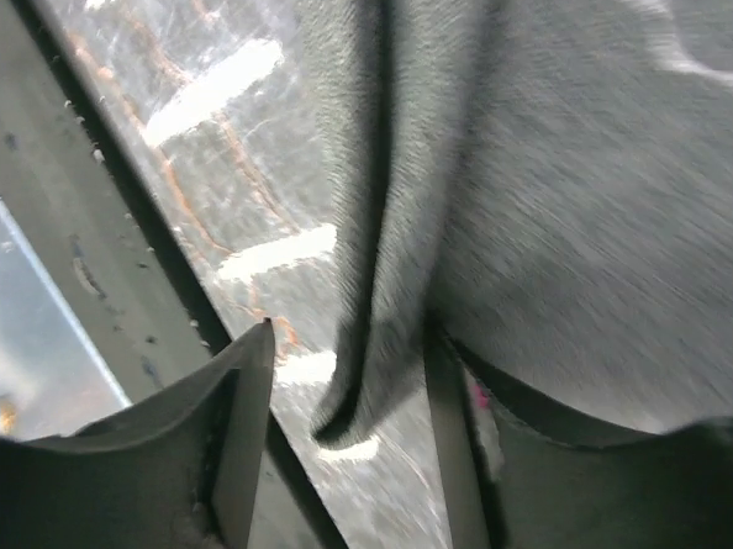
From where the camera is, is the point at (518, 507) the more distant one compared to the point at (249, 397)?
No.

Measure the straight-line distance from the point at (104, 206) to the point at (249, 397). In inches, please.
6.5 in.

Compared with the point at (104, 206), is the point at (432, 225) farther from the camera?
No.

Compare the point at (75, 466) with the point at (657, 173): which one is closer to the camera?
The point at (75, 466).

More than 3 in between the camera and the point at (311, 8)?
Yes.

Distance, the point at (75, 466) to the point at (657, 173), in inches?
4.8 in.

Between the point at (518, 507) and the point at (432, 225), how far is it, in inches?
2.4 in.

